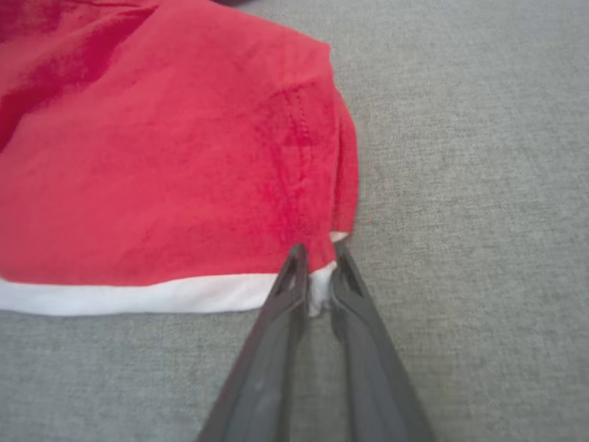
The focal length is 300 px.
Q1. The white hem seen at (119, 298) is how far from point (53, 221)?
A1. about 4.7 cm

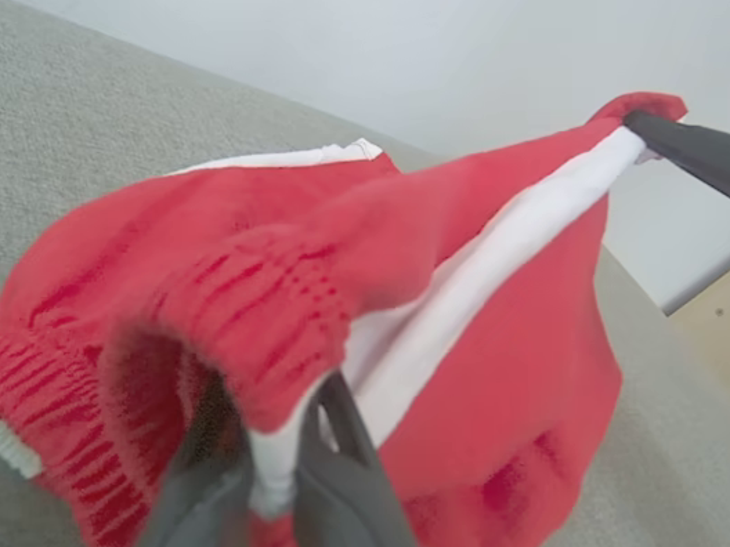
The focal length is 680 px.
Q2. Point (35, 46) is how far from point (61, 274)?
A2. about 18.7 cm

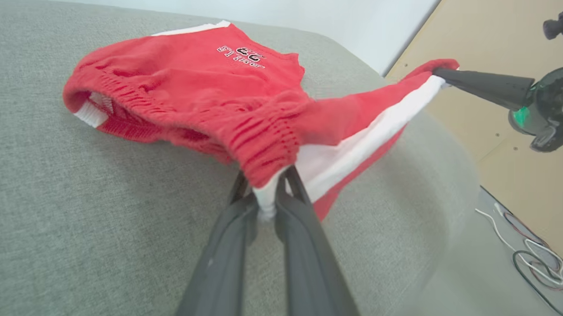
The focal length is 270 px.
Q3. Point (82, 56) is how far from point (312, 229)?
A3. about 27.4 cm

